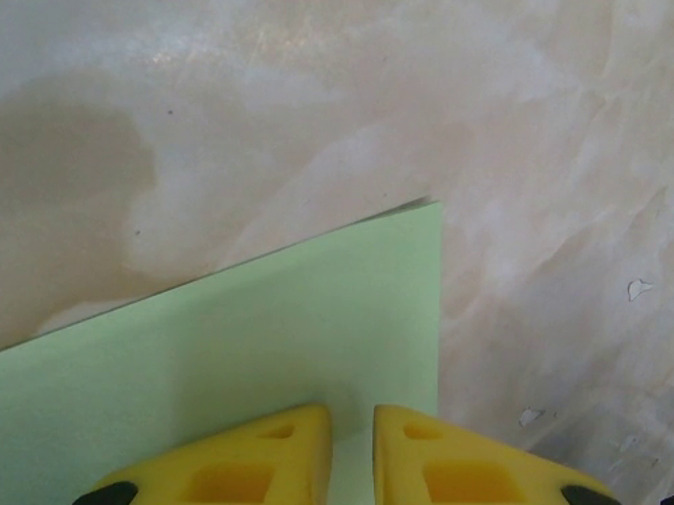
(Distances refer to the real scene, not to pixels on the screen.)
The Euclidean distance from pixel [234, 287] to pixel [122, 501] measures 29 mm.
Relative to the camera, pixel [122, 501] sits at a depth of 62 mm.
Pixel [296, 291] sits 81 mm from the camera.
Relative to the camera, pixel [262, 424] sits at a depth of 82 mm.
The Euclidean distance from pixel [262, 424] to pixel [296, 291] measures 21 mm.
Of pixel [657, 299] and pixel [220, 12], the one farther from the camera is pixel [657, 299].
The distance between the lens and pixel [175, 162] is 64 mm.
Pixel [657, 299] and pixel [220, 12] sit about 163 mm from each other.
